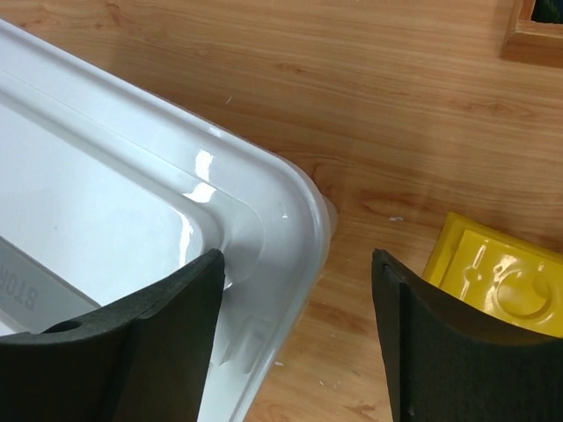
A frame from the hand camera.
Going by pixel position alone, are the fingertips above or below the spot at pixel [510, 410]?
above
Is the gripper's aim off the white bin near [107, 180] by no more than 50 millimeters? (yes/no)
no
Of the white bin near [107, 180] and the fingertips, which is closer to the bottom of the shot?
the fingertips
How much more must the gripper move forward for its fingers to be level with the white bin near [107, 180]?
~0.030 meters
